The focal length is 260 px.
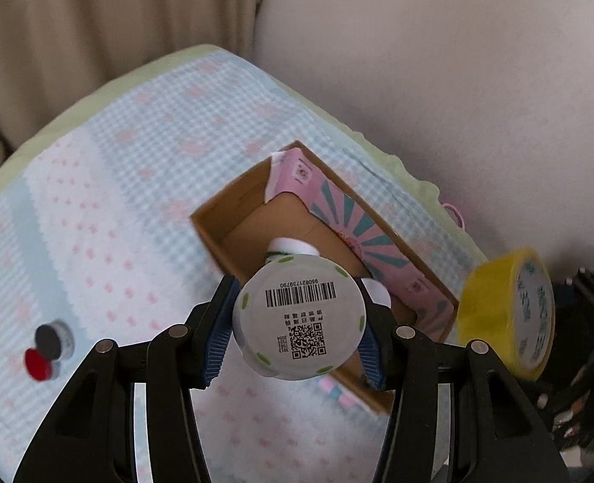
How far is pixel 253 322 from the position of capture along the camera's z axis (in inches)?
3.00

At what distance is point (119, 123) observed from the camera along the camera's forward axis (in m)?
0.398

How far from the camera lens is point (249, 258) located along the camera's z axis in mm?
362

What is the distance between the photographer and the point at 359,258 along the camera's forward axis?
386 millimetres

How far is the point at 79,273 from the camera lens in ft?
1.002

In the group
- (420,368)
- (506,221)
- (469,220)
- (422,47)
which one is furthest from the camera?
(469,220)

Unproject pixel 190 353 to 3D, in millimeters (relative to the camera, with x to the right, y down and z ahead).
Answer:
(-33, 36, 73)

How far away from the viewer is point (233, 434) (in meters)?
0.284

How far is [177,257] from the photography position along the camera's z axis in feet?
1.166

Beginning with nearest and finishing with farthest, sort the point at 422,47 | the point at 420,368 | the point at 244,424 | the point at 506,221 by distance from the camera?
the point at 420,368, the point at 244,424, the point at 422,47, the point at 506,221

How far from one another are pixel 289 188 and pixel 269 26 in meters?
0.582

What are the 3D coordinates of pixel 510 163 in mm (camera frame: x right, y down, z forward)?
(456, -152, 396)

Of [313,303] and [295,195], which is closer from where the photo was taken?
[313,303]

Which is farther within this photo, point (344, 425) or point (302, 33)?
point (302, 33)

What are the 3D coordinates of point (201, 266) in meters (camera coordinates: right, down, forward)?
(-0.138, 0.038, 0.359)

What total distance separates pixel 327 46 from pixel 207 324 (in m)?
0.688

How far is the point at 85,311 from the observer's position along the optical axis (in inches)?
11.47

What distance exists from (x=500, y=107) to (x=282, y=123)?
446mm

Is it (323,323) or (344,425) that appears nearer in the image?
(323,323)

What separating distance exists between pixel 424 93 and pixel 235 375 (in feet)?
2.075

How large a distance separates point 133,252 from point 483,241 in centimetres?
78.6

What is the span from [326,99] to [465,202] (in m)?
0.470

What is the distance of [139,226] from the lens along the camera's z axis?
355mm
